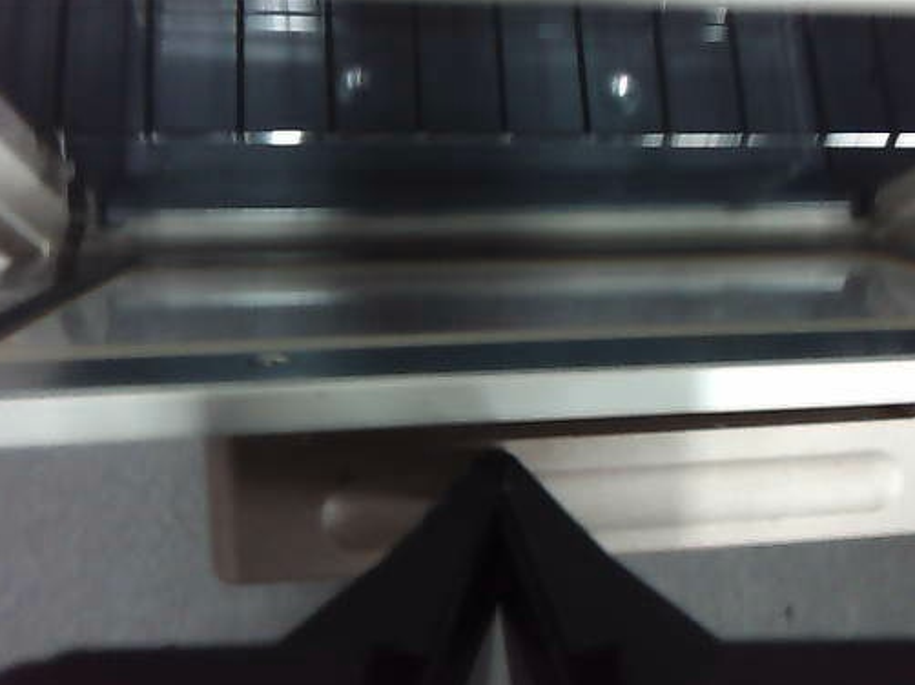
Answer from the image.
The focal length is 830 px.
the door handle at (627, 489) L/R: right
